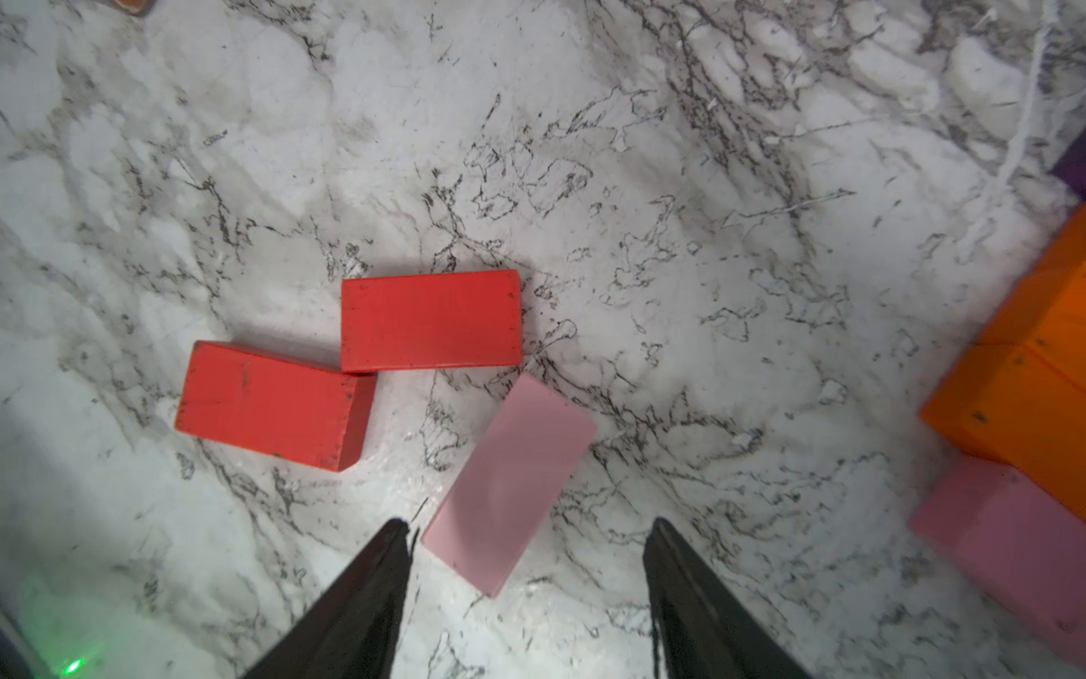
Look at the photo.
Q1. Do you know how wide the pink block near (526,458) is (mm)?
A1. 29 mm

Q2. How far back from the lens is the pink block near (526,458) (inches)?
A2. 4.7 in

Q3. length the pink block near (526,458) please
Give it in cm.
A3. 6.0 cm

